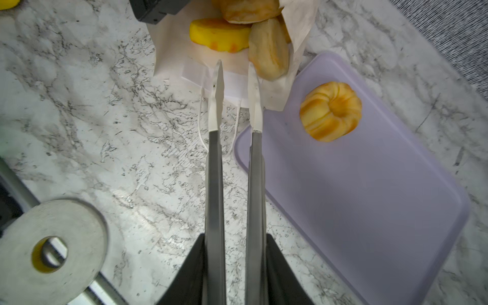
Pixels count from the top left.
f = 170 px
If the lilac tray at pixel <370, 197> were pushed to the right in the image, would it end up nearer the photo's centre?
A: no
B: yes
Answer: A
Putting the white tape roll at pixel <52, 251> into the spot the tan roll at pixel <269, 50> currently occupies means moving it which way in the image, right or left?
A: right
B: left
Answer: A
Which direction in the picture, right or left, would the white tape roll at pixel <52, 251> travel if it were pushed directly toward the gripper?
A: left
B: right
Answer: B
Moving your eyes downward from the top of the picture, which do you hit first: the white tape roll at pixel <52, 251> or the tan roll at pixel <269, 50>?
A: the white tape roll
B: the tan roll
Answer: B
